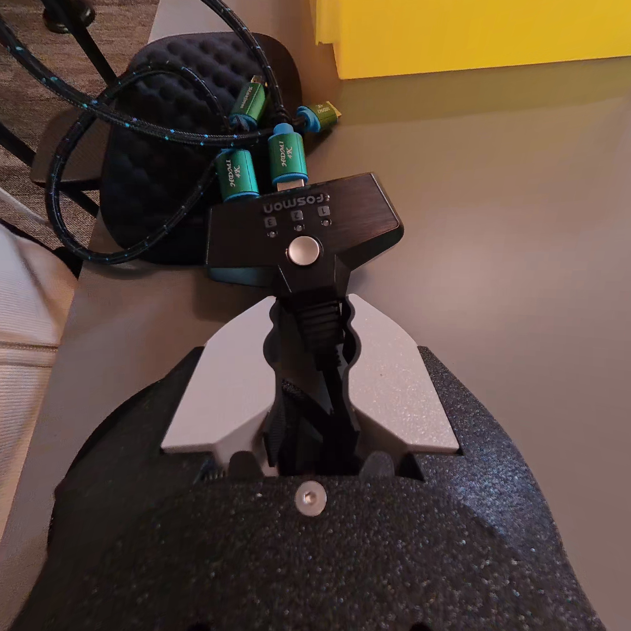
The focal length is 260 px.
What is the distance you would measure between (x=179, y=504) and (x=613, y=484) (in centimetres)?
19.2

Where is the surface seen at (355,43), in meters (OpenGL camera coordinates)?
(0.027, 0.186, -0.181)

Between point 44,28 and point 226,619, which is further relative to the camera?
point 44,28

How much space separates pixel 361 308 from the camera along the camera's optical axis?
11.6 cm

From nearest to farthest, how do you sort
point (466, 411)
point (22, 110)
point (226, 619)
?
1. point (226, 619)
2. point (466, 411)
3. point (22, 110)

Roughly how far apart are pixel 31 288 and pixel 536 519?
10.18 inches

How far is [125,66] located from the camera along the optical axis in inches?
49.91

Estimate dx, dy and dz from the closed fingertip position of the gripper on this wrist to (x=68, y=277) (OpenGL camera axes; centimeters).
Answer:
(-18.4, 2.0, -5.5)

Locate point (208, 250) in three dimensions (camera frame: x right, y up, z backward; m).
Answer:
(-0.052, 0.032, -0.129)

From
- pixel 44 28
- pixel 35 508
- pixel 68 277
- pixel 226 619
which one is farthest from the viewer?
pixel 44 28

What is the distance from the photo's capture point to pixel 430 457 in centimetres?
6.1

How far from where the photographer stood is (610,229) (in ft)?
0.549

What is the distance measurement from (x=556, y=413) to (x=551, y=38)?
0.261m

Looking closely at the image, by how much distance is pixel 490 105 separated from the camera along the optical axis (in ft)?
0.650

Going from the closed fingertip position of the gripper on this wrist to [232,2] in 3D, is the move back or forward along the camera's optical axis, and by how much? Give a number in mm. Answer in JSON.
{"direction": "forward", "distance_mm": 91}

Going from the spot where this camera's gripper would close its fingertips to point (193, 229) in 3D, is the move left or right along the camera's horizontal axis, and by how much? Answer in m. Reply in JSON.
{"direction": "left", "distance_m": 0.068}

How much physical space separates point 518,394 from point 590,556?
7.2 centimetres

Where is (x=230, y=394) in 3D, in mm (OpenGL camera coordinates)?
(-24, -22, -75)

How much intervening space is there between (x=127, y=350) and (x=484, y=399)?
7.74 inches

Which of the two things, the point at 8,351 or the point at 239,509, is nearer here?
the point at 239,509

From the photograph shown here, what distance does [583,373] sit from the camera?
5.62 inches

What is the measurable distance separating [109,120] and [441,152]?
0.634 ft

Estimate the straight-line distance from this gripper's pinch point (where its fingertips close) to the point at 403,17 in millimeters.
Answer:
193

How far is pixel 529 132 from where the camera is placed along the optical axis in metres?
0.191

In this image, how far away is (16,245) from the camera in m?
0.190

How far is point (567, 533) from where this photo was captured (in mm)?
122
